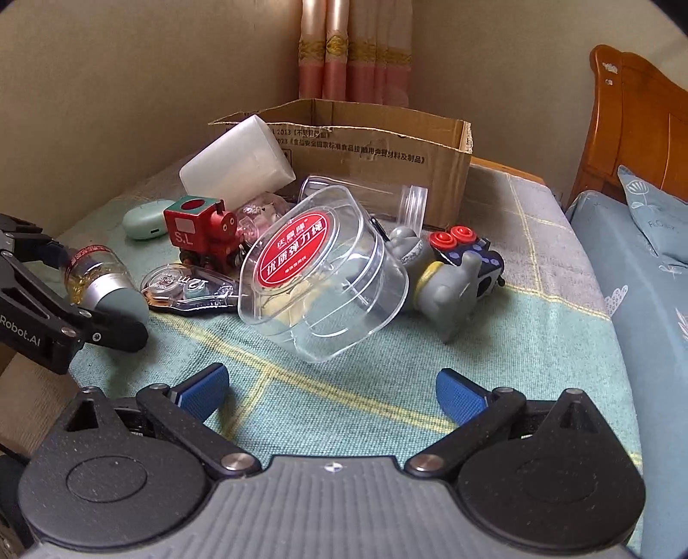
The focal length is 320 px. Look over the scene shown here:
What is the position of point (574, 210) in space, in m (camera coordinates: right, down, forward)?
(0.866, -0.309, 0.891)

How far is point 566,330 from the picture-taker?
181mm

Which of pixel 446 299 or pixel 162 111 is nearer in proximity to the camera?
pixel 446 299

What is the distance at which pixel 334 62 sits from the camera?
55.4cm

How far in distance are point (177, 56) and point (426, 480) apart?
56.3cm

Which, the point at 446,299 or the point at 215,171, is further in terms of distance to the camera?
the point at 215,171

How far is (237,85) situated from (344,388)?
59.6 centimetres

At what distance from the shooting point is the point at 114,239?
25.2cm

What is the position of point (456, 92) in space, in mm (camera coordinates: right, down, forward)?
(476, -793, 1004)

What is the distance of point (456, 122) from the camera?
39.6 centimetres

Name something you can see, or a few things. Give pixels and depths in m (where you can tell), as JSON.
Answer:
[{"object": "red label", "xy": [296, 249], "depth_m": 0.143}, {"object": "red-knobbed block", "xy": [489, 263], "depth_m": 0.187}, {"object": "clear tube", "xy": [366, 198]}]

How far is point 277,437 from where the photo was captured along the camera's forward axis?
128 millimetres

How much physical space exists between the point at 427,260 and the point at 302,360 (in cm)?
8.6

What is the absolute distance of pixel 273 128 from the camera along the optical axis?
0.256 metres

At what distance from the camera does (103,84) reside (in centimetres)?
26.0

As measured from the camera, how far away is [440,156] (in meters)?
0.224

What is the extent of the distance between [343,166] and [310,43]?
0.507m

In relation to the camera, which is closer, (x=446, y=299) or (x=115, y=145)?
(x=446, y=299)
